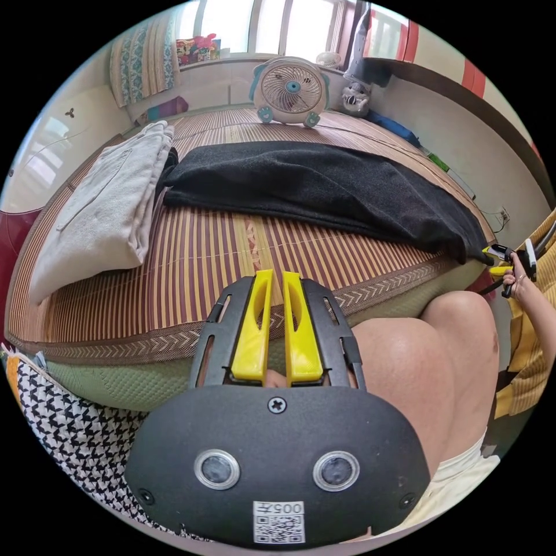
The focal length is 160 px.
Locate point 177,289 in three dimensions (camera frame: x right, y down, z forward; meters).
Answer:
(-0.123, 0.010, 0.174)

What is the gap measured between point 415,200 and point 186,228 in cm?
50.6

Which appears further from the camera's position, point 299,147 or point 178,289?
point 299,147

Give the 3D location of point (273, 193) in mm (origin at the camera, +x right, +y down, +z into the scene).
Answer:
(-9, -142, 242)

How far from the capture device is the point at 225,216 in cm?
22.8

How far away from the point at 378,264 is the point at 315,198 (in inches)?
5.76

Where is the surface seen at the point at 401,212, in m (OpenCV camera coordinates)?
(0.252, -0.142, 0.261)

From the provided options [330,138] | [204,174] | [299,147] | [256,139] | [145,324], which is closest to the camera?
[145,324]

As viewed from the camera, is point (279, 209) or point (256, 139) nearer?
point (279, 209)

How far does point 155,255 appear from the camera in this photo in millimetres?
190

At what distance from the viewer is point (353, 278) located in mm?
214

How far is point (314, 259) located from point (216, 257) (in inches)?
5.10

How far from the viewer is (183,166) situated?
0.243 m

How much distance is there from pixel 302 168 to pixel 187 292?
0.258 m

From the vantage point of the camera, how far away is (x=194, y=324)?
16.0cm

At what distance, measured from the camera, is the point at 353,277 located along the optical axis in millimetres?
215

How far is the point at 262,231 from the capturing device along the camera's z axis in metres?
0.227

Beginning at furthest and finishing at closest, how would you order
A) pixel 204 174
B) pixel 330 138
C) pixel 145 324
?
pixel 330 138
pixel 204 174
pixel 145 324

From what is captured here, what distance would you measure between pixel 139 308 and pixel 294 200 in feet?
0.908

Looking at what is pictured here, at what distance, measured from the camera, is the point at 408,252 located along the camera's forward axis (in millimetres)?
244

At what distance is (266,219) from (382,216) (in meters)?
0.206

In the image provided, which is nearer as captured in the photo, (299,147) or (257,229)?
(257,229)

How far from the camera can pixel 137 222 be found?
0.139m
